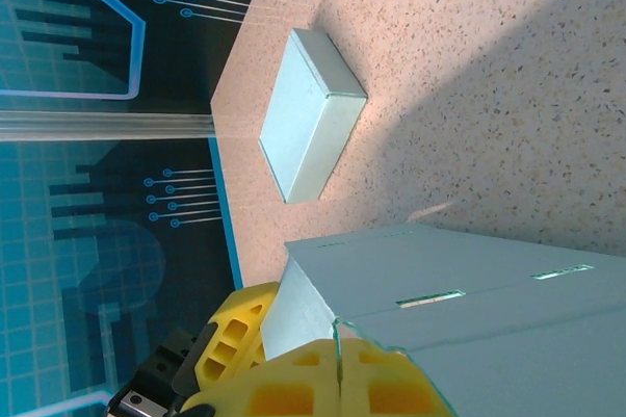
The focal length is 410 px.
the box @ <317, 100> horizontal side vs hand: Left.
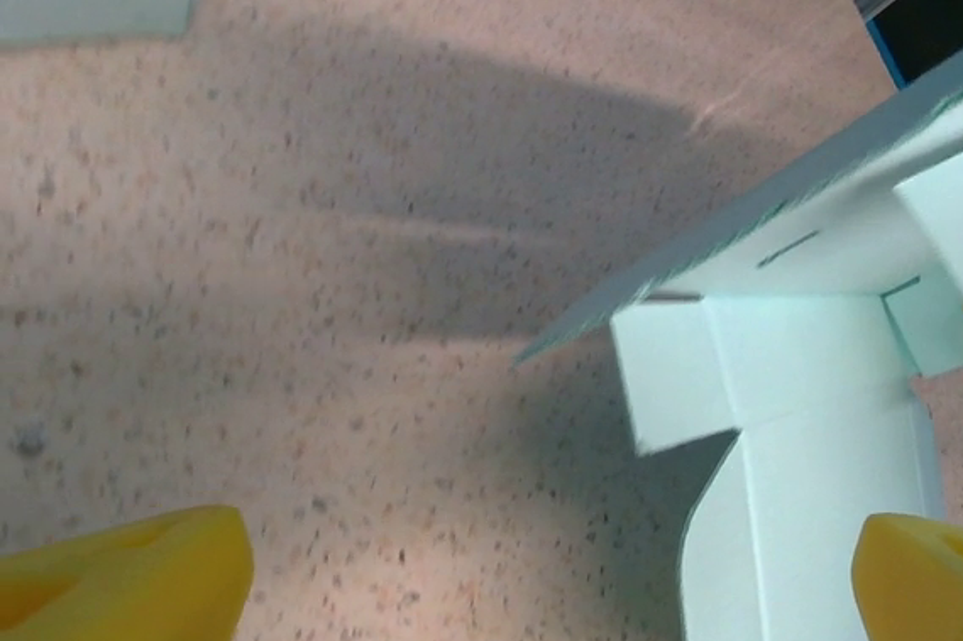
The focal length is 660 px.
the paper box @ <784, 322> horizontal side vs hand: Right.
